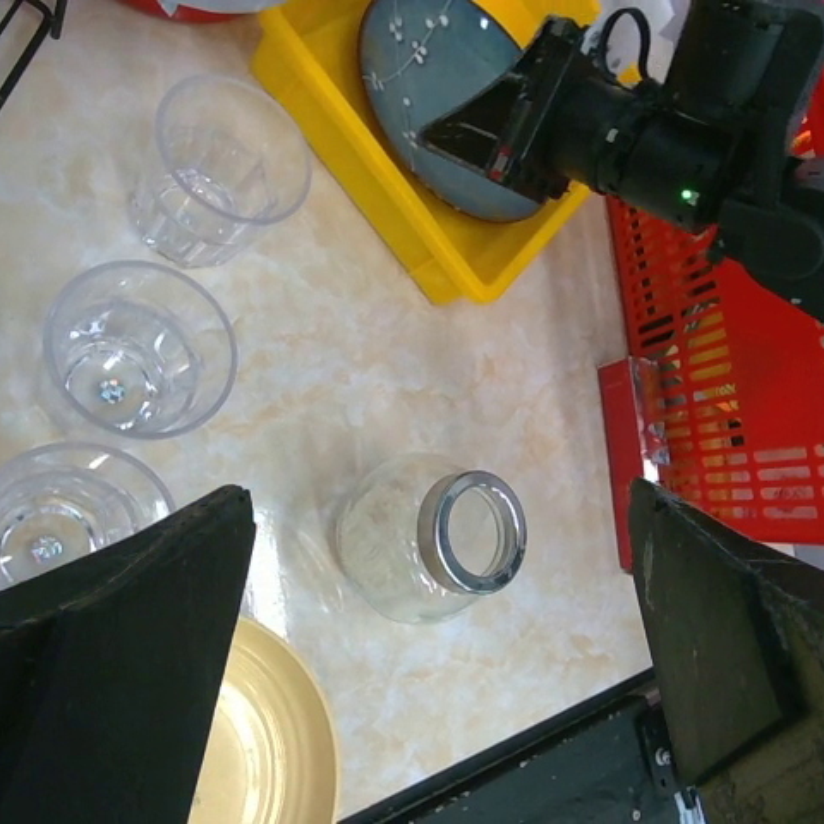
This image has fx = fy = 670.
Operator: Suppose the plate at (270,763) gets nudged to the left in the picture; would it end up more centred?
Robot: no
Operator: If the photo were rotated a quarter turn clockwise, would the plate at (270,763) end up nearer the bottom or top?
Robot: top
